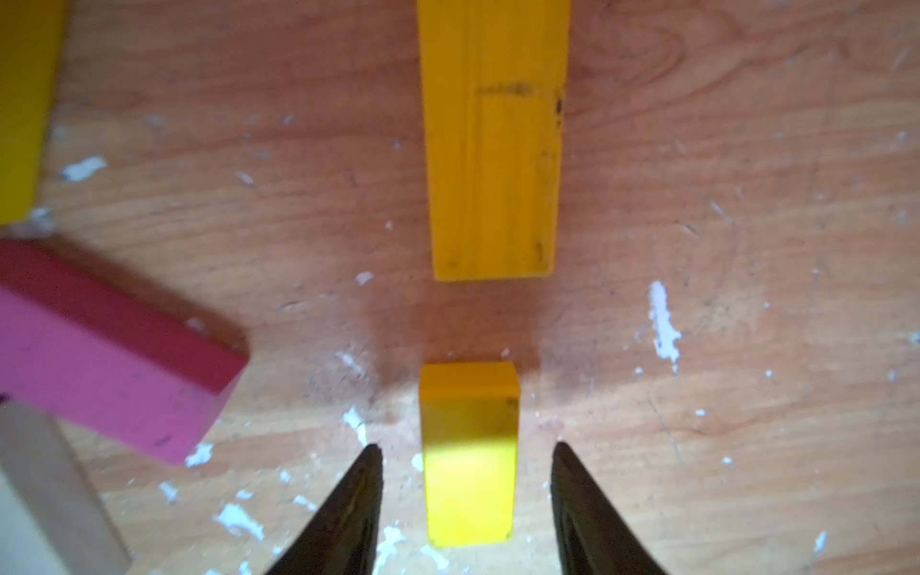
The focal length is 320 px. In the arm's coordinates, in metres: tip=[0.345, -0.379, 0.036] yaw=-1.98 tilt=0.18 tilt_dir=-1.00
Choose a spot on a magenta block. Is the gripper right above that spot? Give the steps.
Magenta block: pixel (109, 368)
Going straight down, the gripper lands at: (466, 459)
Offset right in the picture: about -0.087 m
Offset up in the picture: about 0.034 m
Picture right, in the arm's axes = (cos(yaw), sin(yaw)) = (cos(-1.98), sin(-1.98)) = (-0.398, -0.917)
Picture up, in the arm's axes = (-sin(yaw), cos(yaw)) = (0.917, -0.398)
Move = offset right * picture right + offset up * picture up = -0.087 * (-0.398, -0.917) + 0.034 * (0.917, -0.398) = (0.066, 0.066) m
New position = tip + move = (0.345, -0.379) + (0.066, 0.066) = (0.411, -0.313) m
Distance to move = sqrt(0.066^2 + 0.066^2) = 0.093 m
Lined up (within 0.02 m)? 0.093 >= 0.02, so no
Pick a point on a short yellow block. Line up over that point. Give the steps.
Short yellow block: pixel (467, 478)
Going straight down, the gripper lands at: (466, 459)
Offset right in the picture: about 0.001 m
Offset up in the picture: about -0.004 m
Picture right, in the arm's axes = (cos(yaw), sin(yaw)) = (cos(-1.98), sin(-1.98)) = (-0.398, -0.917)
Picture up, in the arm's axes = (-sin(yaw), cos(yaw)) = (0.917, -0.398)
Move = offset right * picture right + offset up * picture up = 0.001 * (-0.398, -0.917) + (-0.004) * (0.917, -0.398) = (-0.004, 0.001) m
New position = tip + move = (0.345, -0.379) + (-0.004, 0.001) = (0.341, -0.378) m
Distance to move = sqrt((-0.004)^2 + 0.001^2) = 0.004 m
Lined up before the move (within 0.02 m)? 0.004 < 0.02, so yes
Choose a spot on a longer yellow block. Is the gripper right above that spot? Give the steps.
Longer yellow block: pixel (492, 140)
Going straight down, the gripper lands at: (466, 459)
Offset right in the picture: about 0.006 m
Offset up in the picture: about 0.082 m
Picture right, in the arm's axes = (cos(yaw), sin(yaw)) = (cos(-1.98), sin(-1.98)) = (-0.398, -0.917)
Picture up, in the arm's axes = (-sin(yaw), cos(yaw)) = (0.917, -0.398)
Move = offset right * picture right + offset up * picture up = 0.006 * (-0.398, -0.917) + 0.082 * (0.917, -0.398) = (0.073, -0.038) m
New position = tip + move = (0.345, -0.379) + (0.073, -0.038) = (0.418, -0.417) m
Distance to move = sqrt(0.073^2 + (-0.038)^2) = 0.082 m
Lined up (within 0.02 m)? 0.082 >= 0.02, so no
